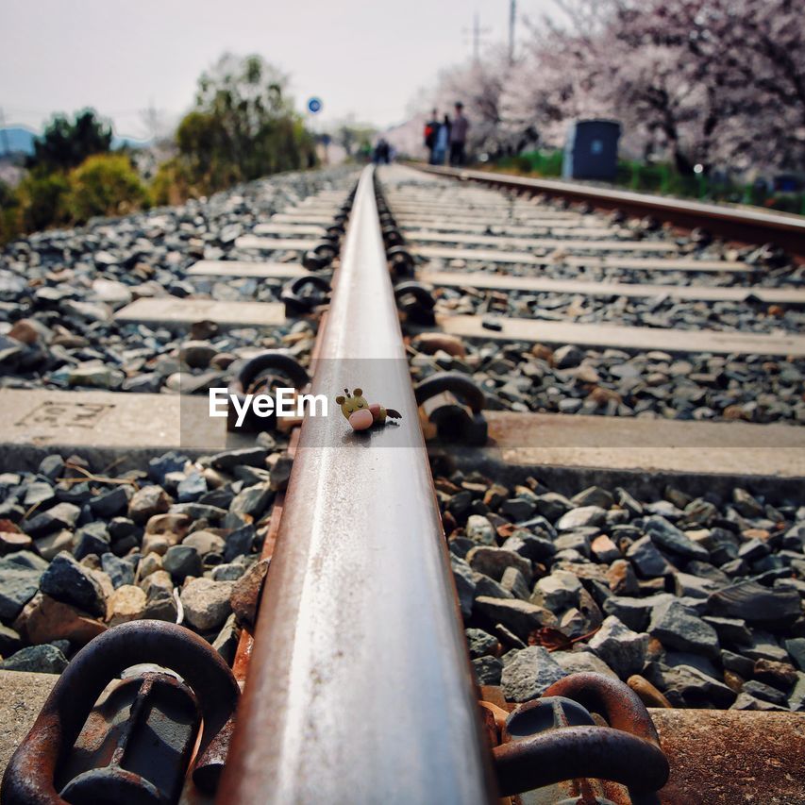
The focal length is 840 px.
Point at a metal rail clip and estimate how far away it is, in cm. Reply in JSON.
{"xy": [128, 722], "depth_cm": 35.8}
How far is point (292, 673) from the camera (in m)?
0.319
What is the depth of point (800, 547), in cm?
63.2
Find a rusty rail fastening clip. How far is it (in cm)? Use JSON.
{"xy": [265, 384], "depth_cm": 76.6}
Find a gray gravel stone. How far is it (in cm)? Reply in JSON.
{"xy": [513, 614], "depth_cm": 53.0}
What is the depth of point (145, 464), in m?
0.708
